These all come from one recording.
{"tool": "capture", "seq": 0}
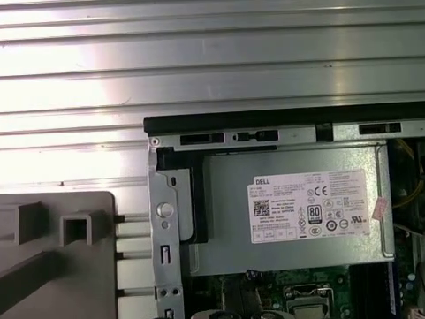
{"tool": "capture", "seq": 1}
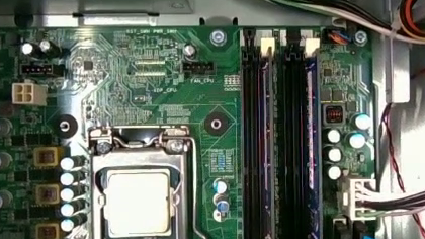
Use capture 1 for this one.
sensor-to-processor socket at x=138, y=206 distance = 19 centimetres
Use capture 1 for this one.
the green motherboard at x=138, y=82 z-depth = 20 centimetres
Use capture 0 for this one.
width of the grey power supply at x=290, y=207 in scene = 8 centimetres
